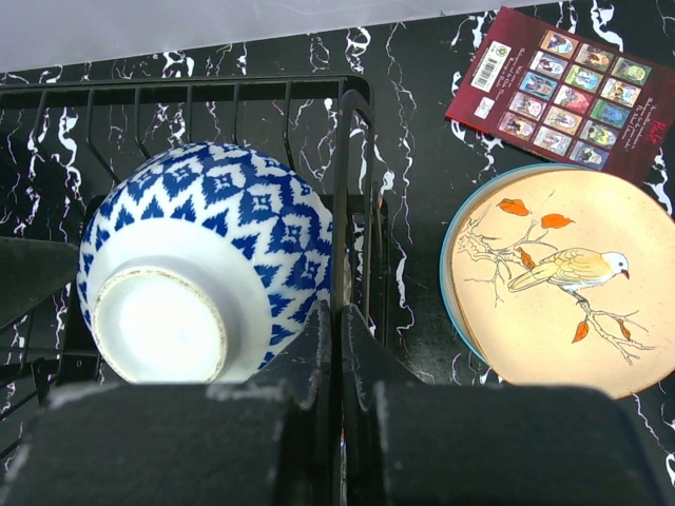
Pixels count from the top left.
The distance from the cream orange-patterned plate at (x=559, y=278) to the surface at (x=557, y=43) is 241 millimeters.
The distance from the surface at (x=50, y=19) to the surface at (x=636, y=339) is 645 millimeters.
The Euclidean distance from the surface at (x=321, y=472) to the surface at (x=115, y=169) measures 492 millimeters.
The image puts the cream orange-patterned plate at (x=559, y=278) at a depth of 366 millimeters.
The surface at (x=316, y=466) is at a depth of 59 millimeters.
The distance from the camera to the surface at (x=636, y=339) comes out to 343 millimeters.
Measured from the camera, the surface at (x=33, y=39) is 456 millimeters away.
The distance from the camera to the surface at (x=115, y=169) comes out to 463 millimeters.
